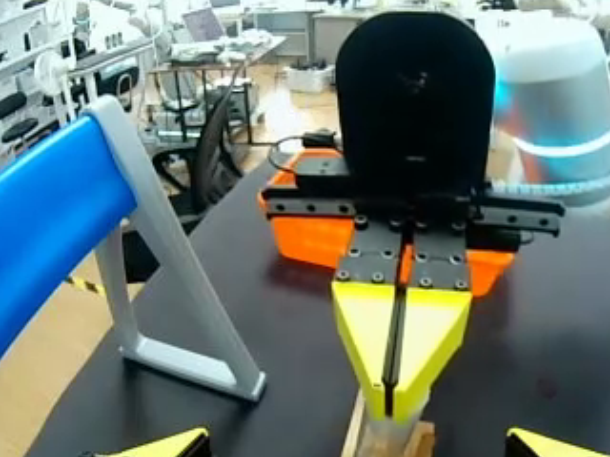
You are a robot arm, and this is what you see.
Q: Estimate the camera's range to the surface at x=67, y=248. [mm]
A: I'd estimate 194 millimeters.
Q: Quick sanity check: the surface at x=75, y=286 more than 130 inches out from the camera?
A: no
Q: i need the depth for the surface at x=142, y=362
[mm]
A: Somewhere near 385 millimeters.
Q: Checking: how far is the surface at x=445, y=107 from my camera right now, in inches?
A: Estimated at 6.1 inches.
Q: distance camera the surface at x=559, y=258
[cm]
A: Its depth is about 49.2 centimeters.
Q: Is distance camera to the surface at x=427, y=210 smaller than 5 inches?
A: no
